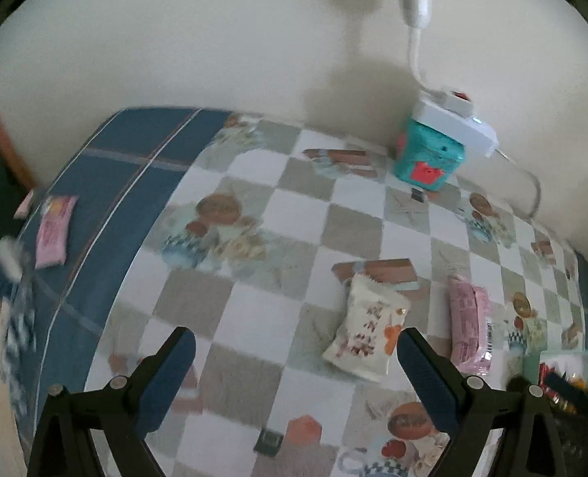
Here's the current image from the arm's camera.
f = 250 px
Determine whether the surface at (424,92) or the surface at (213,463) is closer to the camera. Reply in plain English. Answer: Comparing the surface at (424,92) with the surface at (213,463), the nearer to the camera is the surface at (213,463).
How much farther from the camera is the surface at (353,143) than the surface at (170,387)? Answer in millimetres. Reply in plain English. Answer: The front-to-back separation from the surface at (170,387) back to the surface at (353,143) is 282 millimeters.
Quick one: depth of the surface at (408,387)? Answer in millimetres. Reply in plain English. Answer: Looking through the camera, the surface at (408,387) is about 188 millimeters away.
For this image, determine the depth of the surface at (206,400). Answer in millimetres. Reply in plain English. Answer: The scene depth at the surface at (206,400) is 170 millimeters.
